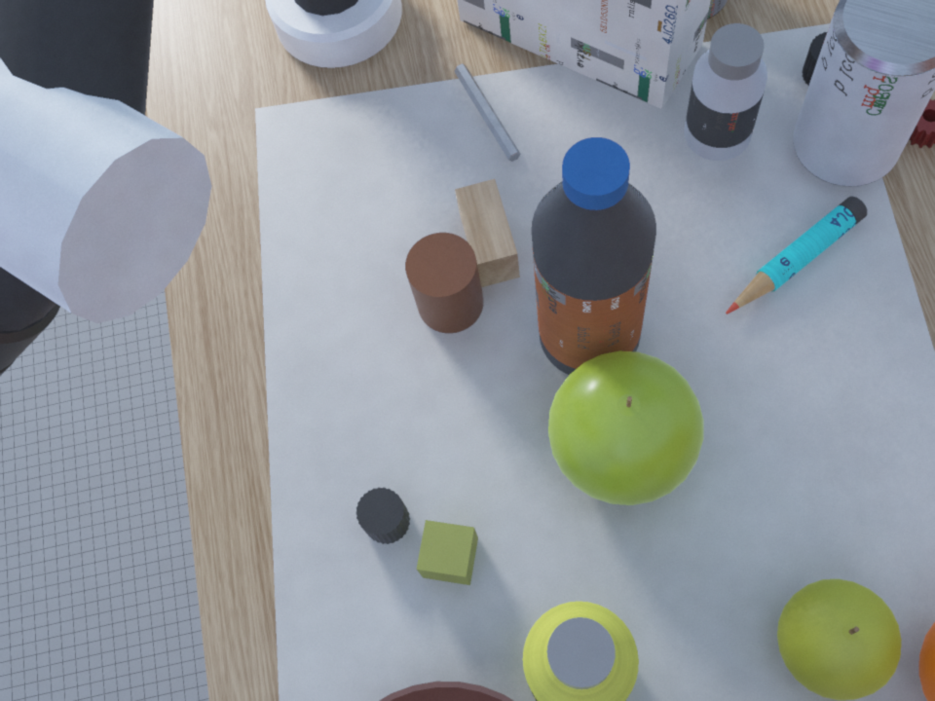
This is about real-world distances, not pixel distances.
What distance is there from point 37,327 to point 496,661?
304 millimetres

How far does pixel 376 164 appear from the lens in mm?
706

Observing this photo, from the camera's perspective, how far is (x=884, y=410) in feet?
2.011

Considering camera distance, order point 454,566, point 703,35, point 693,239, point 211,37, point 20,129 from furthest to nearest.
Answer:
point 211,37 > point 703,35 > point 693,239 > point 454,566 > point 20,129

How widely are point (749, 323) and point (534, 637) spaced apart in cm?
24.7

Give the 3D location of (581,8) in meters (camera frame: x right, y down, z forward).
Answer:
(0.071, -0.211, 0.656)

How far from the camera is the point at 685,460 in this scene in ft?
1.820

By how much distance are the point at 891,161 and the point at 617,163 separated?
26.2cm

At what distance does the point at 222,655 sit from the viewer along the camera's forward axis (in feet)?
1.961

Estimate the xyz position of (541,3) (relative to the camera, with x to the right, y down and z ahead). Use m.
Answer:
(0.047, -0.220, 0.674)

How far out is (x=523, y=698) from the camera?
572 mm

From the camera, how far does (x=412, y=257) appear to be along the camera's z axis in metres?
0.617

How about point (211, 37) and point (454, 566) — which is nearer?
point (454, 566)

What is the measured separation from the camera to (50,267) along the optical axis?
33.1 cm

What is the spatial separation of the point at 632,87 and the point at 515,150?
0.289 ft

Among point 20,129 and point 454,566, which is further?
point 454,566

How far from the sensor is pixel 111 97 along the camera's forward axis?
1.166ft
